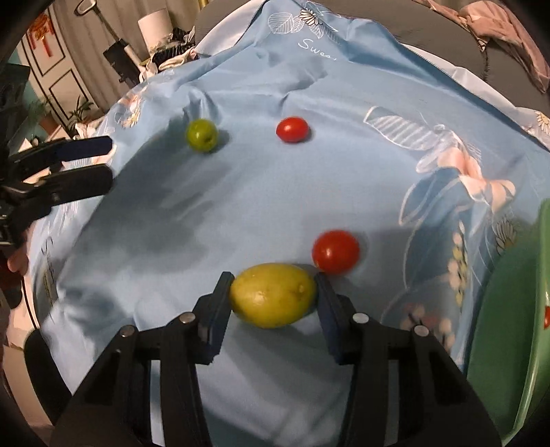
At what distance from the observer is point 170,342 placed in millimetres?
59

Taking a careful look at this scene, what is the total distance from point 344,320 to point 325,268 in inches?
1.71

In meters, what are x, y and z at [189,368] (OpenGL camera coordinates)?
(-0.027, -0.045, -0.051)

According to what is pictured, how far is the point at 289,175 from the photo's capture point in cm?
17.1

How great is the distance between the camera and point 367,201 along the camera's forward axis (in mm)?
151

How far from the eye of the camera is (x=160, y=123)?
0.194 m

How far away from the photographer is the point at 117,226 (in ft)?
0.513

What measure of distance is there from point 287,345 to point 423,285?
0.086 m

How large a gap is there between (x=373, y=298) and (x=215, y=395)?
0.116 metres

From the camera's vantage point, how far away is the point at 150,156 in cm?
17.8

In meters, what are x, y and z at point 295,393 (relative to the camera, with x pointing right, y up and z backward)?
(0.011, -0.096, -0.092)

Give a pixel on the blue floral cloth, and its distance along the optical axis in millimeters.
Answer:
[261,192], 165 millimeters

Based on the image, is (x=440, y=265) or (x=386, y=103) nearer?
(x=440, y=265)

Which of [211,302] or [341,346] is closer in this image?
[341,346]

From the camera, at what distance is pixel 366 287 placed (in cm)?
12.0

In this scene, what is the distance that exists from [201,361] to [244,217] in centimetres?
10.8

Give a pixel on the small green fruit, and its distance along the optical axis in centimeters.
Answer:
(202,135), 17.8 centimeters

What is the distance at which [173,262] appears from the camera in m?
0.143

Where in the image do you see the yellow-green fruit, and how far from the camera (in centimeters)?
(273, 295), 9.4 centimeters

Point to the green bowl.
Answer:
[509, 309]

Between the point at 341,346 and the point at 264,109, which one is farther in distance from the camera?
the point at 264,109
